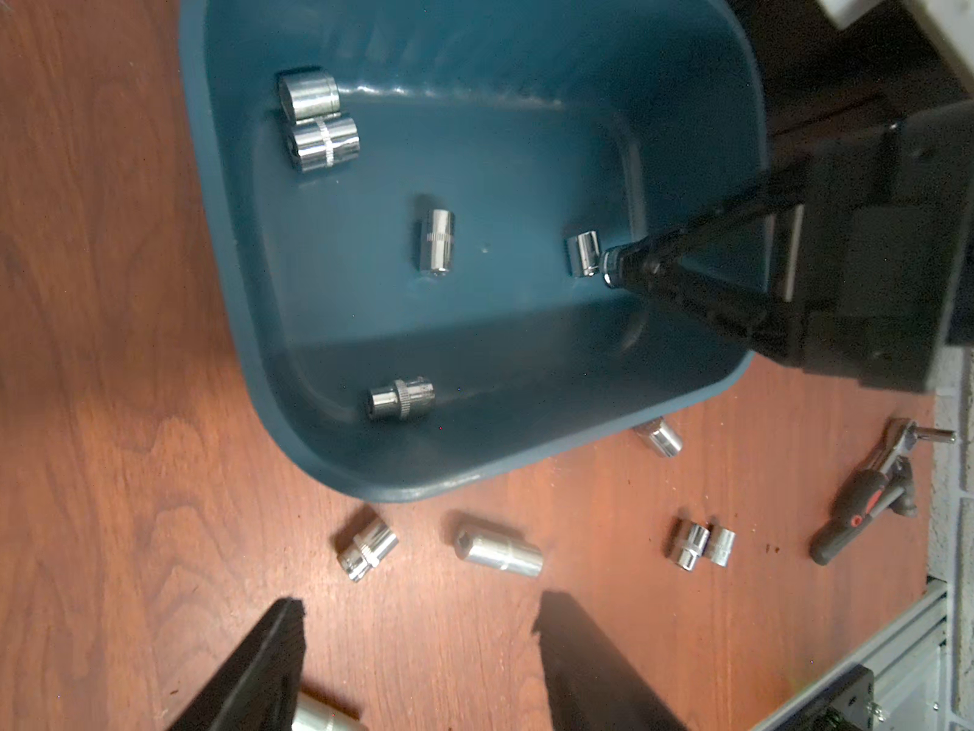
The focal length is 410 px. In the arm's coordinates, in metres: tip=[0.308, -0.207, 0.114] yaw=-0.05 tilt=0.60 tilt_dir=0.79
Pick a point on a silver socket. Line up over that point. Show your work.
Silver socket: at (485, 546)
Going straight down, the gripper lands at: (335, 482)
Error right in the picture ≈ 0.071 m
Error up in the picture ≈ -0.036 m
Picture right, in the arm's axes = (cos(yaw), sin(yaw)) = (cos(-0.05), sin(-0.05)) = (0.999, -0.050)
Picture up, in the arm's axes = (-sin(yaw), cos(yaw)) = (0.050, 0.999)
Move = error right × picture right + error up × picture up = 0.071 × (0.999, -0.050) + (-0.036) × (0.050, 0.999) = (0.069, -0.040) m
Goal = tip + move = (0.308, -0.207) + (0.069, -0.040) = (0.377, -0.247) m
Distance to move = √(0.069² + (-0.040)²) = 0.080 m
Lined up to begin with (within 0.02 m)? 0.080 ≥ 0.02, so no
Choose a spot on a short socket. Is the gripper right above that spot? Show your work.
Short socket: at (692, 534)
Going straight down, the gripper lands at: (335, 482)
Error right in the picture ≈ 0.239 m
Error up in the picture ≈ -0.059 m
Picture right, in the arm's axes = (cos(yaw), sin(yaw)) = (cos(-0.05), sin(-0.05)) = (0.999, -0.050)
Picture up, in the arm's axes = (-sin(yaw), cos(yaw)) = (0.050, 0.999)
Move = error right × picture right + error up × picture up = 0.239 × (0.999, -0.050) + (-0.059) × (0.050, 0.999) = (0.236, -0.071) m
Goal = tip + move = (0.308, -0.207) + (0.236, -0.071) = (0.544, -0.278) m
Distance to move = √(0.236² + (-0.071)²) = 0.246 m
Lined up (within 0.02 m)? 0.246 ≥ 0.02, so no
